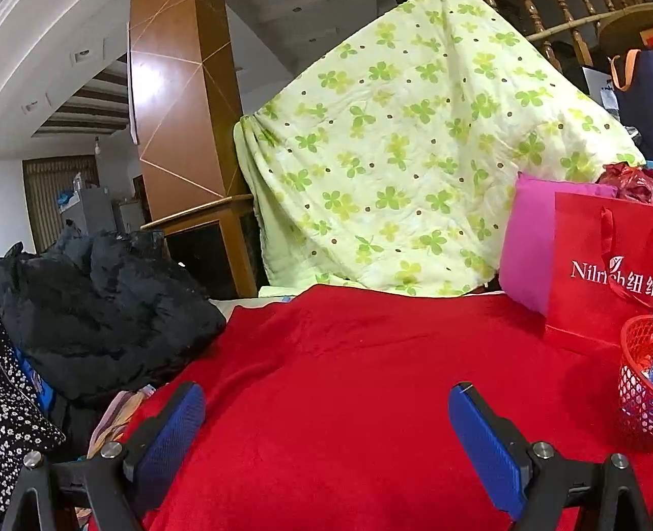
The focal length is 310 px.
What's the distance to the surface at [126, 169] from the camera position?
159.1 inches

What's the distance to the surface at [257, 401] from the camera position?
23.9 inches

What's the distance to the surface at [57, 290] from the camera position?
22.4 inches

What's the distance to the surface at [466, 301] from the camera position?
34.7 inches

What's the distance to the surface at [519, 406] from the camera position?
16.7 inches

What's the distance to the surface at [135, 319] from the camera position?
26.2 inches

How far back from the lens is the surface at [422, 378]?
22.8 inches

